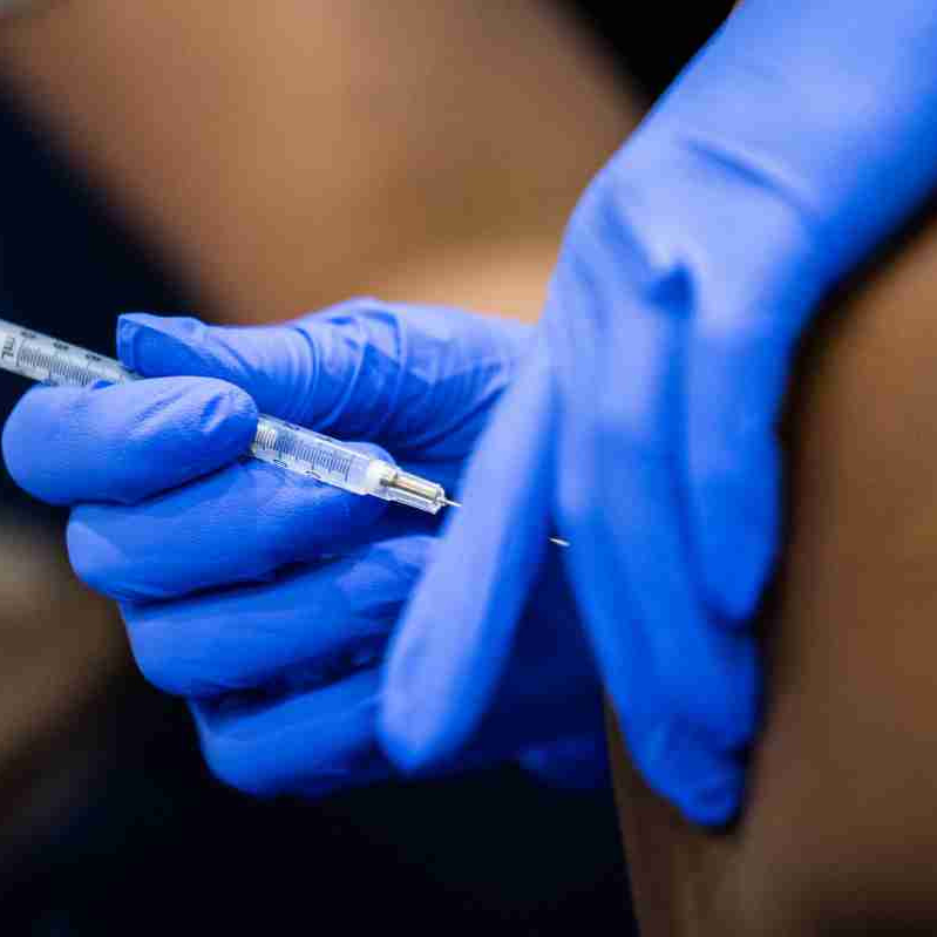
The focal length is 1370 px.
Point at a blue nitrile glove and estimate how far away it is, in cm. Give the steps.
Location: (292, 541)
Opposite edges: (119, 351), (591, 781)
Size in the image = sqrt((591 - 119)^2 + (781 - 351)^2) = 639 px
Actual size: about 10.8 cm
Distance = focal length * actual size / size in the image = 1370 * 10.8 / 639 = 23.2 cm
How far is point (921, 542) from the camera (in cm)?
15.5
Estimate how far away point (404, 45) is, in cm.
32.1
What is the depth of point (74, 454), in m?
0.221
